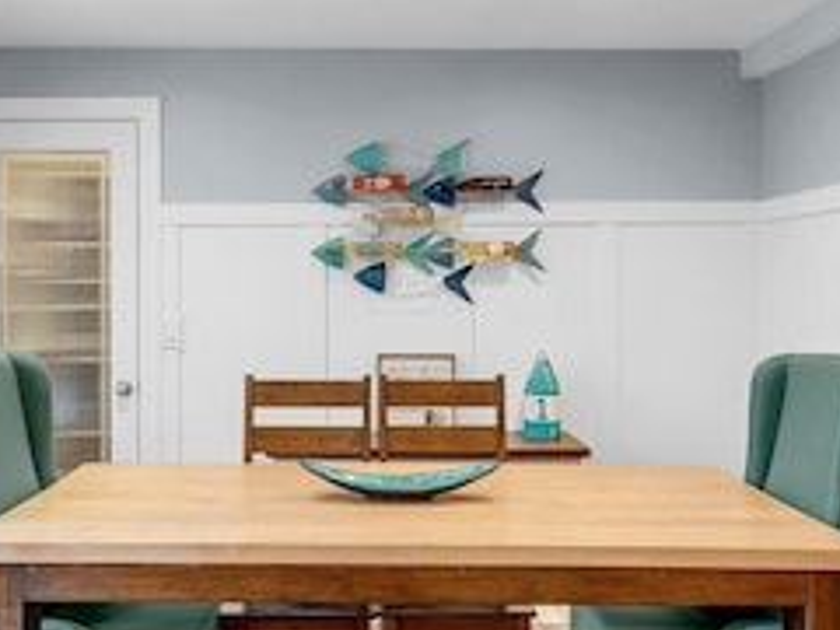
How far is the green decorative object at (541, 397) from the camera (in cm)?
417.6
